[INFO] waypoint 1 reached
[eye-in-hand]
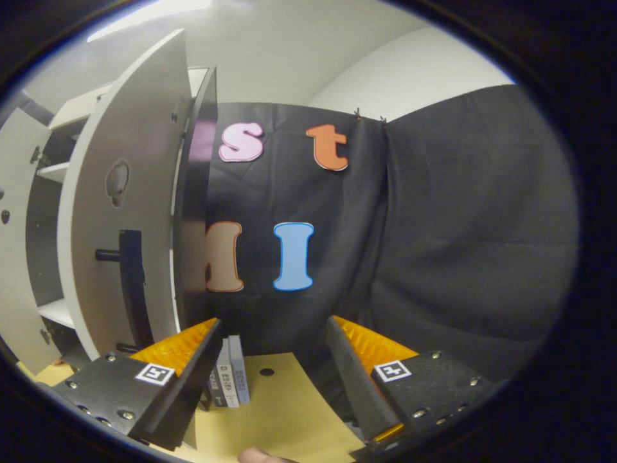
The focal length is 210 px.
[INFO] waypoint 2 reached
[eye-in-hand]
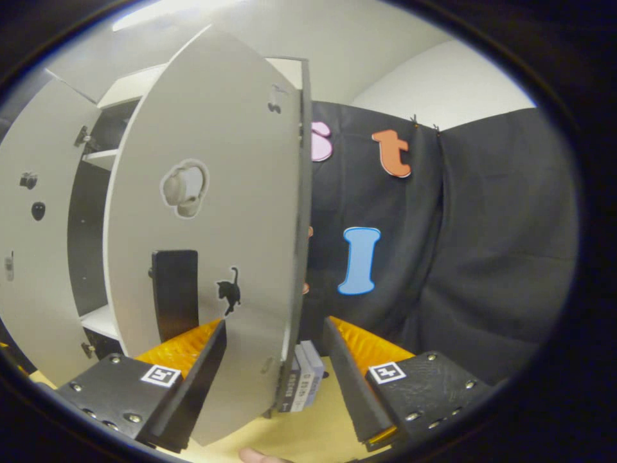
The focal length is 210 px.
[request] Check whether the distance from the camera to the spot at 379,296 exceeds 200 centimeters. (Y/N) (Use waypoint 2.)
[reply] N.
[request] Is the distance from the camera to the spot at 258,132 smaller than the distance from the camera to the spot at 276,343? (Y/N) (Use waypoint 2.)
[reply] Y.
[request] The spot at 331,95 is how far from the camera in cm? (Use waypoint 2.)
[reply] 185.0 centimeters.
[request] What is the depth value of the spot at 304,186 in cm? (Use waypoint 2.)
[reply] 32.2 centimeters.
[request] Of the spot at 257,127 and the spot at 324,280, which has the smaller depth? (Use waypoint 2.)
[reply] The spot at 257,127.
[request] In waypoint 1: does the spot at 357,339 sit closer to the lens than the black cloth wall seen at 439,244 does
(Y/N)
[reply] Y.
